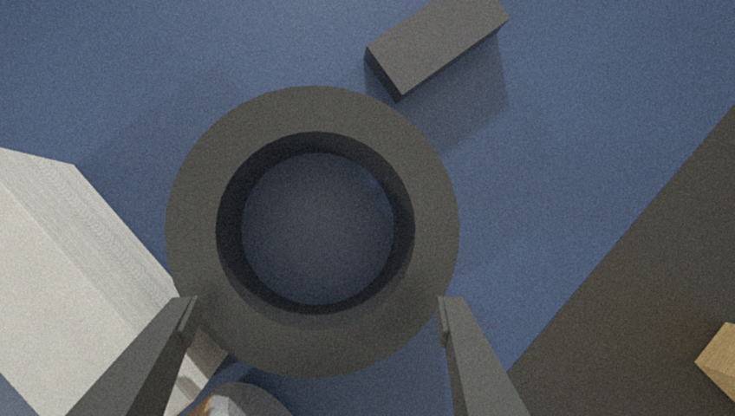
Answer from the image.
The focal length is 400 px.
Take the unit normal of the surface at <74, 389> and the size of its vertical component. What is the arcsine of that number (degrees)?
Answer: 90
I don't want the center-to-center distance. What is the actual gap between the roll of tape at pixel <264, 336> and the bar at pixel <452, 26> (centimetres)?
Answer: 1.9
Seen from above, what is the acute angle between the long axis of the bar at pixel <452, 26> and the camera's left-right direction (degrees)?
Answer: 37
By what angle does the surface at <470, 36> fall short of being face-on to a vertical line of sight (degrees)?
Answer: 0
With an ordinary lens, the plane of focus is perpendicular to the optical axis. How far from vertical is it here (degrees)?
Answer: 83
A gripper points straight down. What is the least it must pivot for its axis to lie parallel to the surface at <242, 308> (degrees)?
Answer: 90
